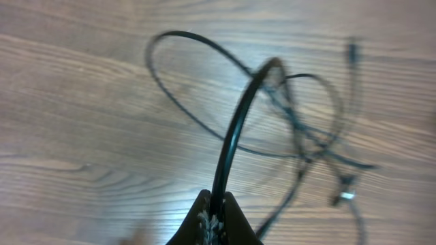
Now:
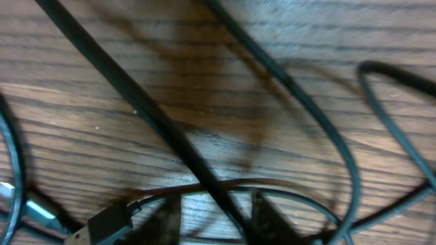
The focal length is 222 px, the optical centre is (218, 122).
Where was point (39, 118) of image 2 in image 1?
[213, 90]
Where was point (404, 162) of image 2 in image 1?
[317, 114]
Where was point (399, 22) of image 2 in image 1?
[310, 73]
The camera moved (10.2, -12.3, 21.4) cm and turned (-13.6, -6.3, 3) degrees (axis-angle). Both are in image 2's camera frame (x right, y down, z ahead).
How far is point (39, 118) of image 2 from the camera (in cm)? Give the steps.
Same point in image 1: (213, 90)
Lens distortion: small
Corrected for the turn = (213, 90) rotated by (13.6, 6.3, -3) degrees = (235, 33)
Shift in x = 235 - 39 = 196 px
Pixels from centre = 235 - 218 = 17 px
Depth = (focal length × move right - pixels from centre × move ahead) / shift = (222 × 10.2 - 17 × 21.4) / 196 = (2264.4 - 363.8) / 196 = 1900.6 / 196 = 9.7 cm
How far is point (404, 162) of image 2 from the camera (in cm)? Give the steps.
Same point in image 1: (317, 114)
Lens distortion: small
Corrected for the turn = (317, 114) rotated by (13.6, 6.3, -3) degrees = (351, 51)
Shift in y = 51 - 162 = -111 px
Pixels from centre = 51 - 122 = -71 px
Depth = (focal length × move down - pixels from centre × move ahead) / shift = (222 × (-12.3) - (-71) × 21.4) / (-111) = (-2730.6 - (-1519.4)) / (-111) = -1211.2 / (-111) = 10.9 cm
